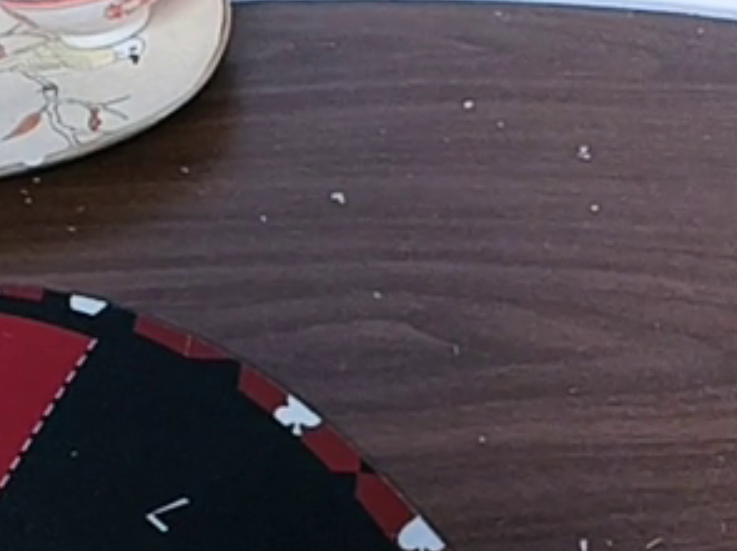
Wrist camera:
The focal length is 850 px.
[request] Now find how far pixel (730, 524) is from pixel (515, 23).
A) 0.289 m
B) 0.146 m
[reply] A
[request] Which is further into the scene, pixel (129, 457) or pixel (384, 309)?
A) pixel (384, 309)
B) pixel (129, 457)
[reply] A
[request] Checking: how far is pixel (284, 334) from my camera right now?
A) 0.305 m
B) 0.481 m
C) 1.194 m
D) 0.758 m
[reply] A
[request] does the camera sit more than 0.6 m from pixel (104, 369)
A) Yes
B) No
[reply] B
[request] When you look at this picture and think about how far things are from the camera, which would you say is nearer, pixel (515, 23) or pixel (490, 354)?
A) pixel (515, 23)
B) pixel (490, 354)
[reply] B
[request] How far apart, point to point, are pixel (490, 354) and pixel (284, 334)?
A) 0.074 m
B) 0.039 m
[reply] A
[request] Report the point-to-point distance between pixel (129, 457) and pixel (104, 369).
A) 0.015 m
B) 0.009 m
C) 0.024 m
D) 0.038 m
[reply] D
